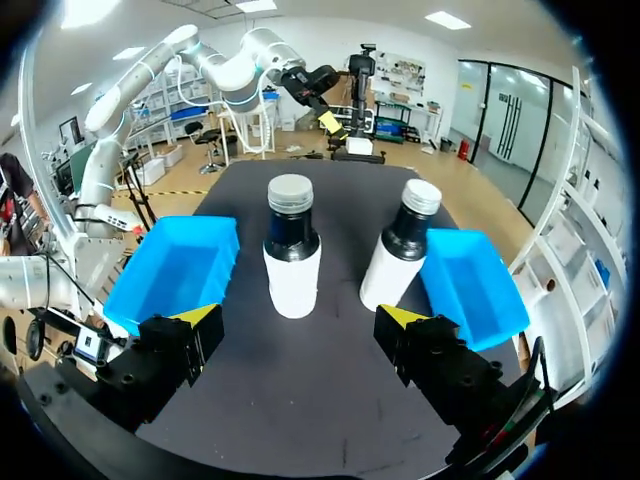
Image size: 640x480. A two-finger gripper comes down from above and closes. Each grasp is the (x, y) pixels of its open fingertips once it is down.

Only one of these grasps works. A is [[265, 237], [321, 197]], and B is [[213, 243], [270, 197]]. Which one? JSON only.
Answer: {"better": "A", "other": "slips"}

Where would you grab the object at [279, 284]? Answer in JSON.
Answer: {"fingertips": [[258, 217], [323, 215]]}

